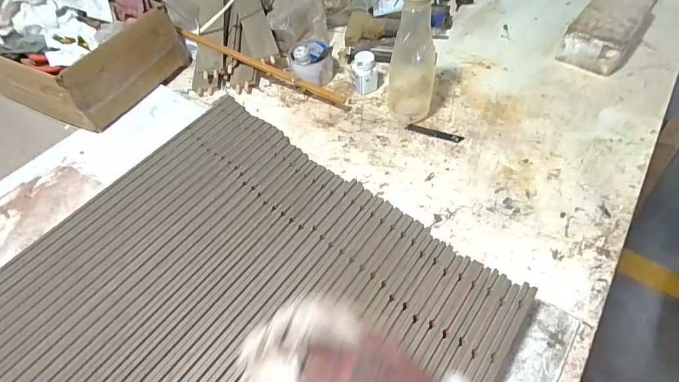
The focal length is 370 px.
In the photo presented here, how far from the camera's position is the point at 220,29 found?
78.9 cm

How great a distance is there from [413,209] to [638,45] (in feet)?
2.066

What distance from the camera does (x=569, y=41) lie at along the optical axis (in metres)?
0.702

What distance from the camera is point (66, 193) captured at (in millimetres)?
604

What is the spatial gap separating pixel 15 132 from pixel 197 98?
32.3cm

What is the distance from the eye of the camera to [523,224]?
52.7cm

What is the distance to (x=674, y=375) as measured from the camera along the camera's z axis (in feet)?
3.833

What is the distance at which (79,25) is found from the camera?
2.326 ft

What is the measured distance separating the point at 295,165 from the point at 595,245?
1.388 ft

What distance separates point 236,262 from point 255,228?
0.049m

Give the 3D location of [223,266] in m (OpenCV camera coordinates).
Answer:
(-0.138, 0.090, 0.441)

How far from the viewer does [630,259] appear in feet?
5.018

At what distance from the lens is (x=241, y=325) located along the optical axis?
39.8cm

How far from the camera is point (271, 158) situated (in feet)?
1.766

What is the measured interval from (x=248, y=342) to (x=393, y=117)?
0.455m

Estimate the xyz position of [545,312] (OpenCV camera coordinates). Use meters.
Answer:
(0.243, 0.144, 0.438)

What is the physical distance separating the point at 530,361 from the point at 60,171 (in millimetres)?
748

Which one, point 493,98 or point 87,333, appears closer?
point 87,333

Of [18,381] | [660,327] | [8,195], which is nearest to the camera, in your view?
[18,381]

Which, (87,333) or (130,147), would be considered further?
(130,147)

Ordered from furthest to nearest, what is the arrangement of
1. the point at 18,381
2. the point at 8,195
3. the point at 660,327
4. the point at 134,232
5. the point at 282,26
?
the point at 660,327, the point at 282,26, the point at 8,195, the point at 134,232, the point at 18,381

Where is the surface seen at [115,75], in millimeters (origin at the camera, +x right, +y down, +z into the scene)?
(-394, -203, 652)

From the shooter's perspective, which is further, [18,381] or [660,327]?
[660,327]
